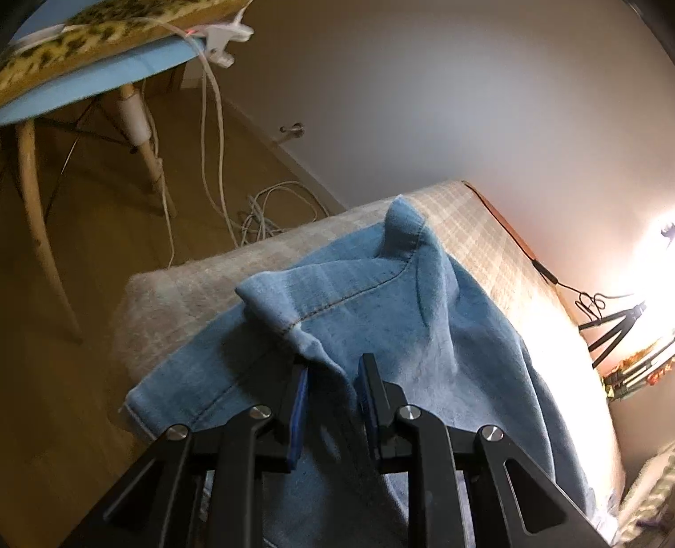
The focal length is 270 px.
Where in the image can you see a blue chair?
(85,80)

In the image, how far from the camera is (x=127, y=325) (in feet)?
0.373

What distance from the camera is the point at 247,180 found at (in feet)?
2.471

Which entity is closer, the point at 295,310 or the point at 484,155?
the point at 295,310

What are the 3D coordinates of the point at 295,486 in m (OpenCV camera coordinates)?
(-0.017, 0.086, 0.086)

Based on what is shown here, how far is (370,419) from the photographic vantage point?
78 millimetres

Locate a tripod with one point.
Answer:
(628, 322)

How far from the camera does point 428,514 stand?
0.037 meters

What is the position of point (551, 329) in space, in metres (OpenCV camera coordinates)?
(0.343, 0.080, 0.334)

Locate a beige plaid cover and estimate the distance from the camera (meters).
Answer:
(503, 240), 0.414 meters

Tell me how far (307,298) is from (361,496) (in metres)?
0.098

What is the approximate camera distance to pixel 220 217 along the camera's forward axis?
0.640 m

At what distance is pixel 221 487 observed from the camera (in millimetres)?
43

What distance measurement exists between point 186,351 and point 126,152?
2.810 feet

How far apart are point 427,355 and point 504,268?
11.06 inches

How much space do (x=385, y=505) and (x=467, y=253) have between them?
285 mm

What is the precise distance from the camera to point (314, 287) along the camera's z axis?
140 mm

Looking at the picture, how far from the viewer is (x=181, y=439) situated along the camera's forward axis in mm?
57

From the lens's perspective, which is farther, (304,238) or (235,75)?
(235,75)

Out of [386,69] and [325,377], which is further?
[386,69]
